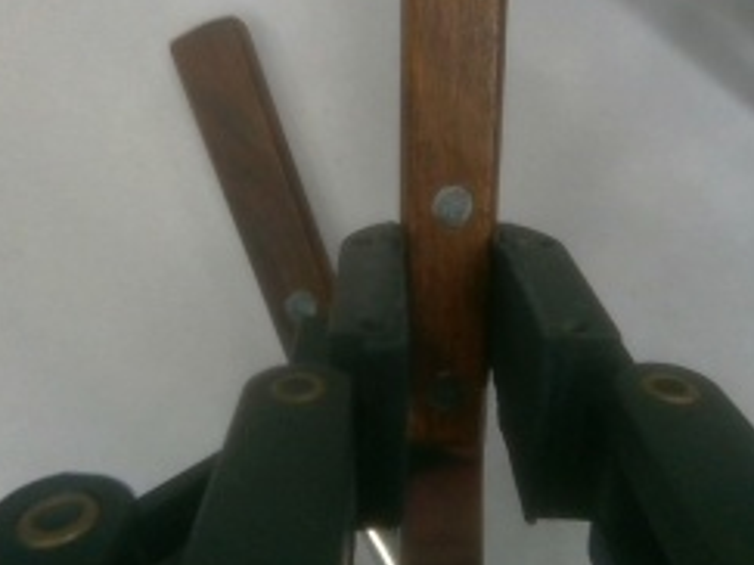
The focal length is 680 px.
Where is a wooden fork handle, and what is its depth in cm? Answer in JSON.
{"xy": [451, 94], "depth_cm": 8.1}
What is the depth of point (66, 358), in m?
0.14
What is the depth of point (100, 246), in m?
0.14
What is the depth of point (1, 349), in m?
0.14
